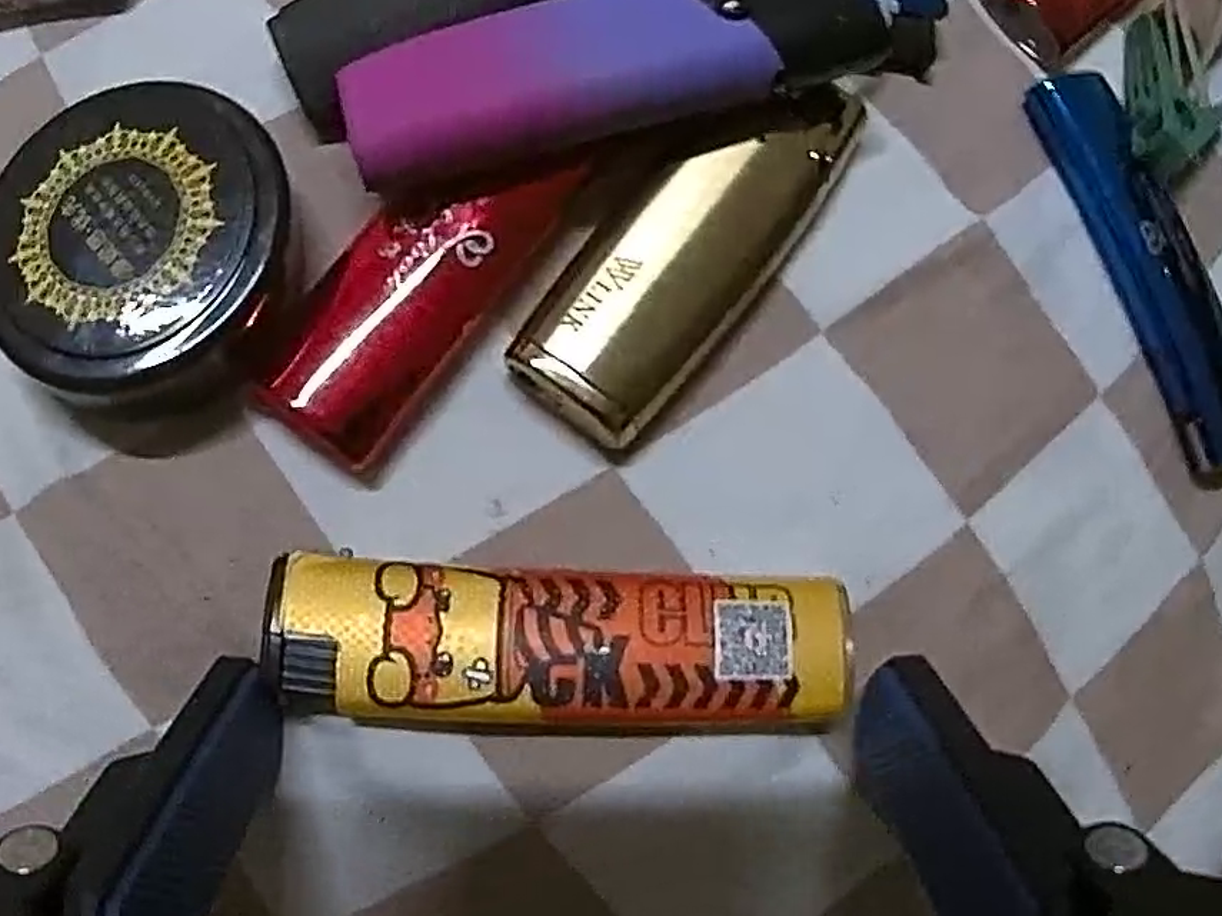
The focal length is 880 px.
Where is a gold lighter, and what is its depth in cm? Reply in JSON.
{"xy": [671, 273], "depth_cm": 12.4}
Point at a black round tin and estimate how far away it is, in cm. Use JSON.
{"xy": [130, 233], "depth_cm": 10.4}
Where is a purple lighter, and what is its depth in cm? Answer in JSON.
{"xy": [543, 79], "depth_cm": 11.4}
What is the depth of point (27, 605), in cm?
11.4
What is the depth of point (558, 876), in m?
0.117
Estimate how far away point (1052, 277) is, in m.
0.146
